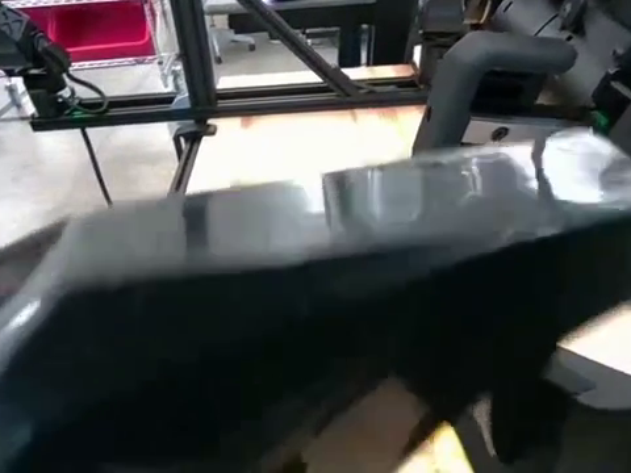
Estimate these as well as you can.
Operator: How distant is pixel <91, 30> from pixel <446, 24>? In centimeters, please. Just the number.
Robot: 246.2
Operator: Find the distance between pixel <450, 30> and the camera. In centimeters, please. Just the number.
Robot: 58.8
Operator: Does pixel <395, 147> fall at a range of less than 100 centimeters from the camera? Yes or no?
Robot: Yes
